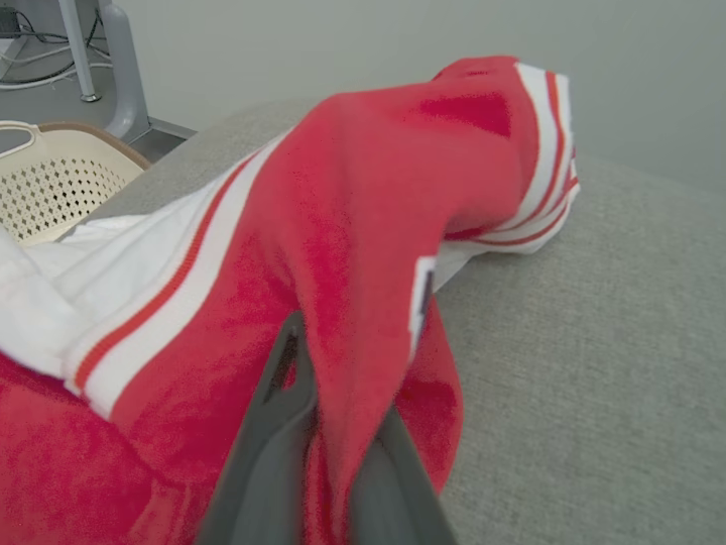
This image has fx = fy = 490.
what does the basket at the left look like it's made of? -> plastic
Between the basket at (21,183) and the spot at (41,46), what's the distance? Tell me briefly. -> ~0.728 m
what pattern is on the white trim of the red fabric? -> red stripes
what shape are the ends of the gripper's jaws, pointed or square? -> pointed, tapering
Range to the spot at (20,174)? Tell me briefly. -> Roughly 0.669 m.
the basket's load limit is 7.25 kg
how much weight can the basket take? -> 7.25 kg
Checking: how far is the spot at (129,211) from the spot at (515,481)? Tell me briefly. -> I'd say 0.205 m.
